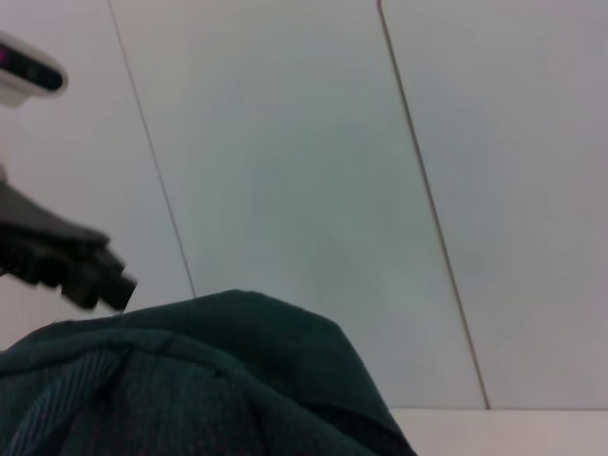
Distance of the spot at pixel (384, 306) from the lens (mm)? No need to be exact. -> About 558 millimetres.
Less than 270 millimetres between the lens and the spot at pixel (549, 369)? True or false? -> False.
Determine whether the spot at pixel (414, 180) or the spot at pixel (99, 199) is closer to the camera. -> The spot at pixel (414, 180).
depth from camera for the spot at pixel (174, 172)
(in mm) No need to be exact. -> About 711 millimetres.
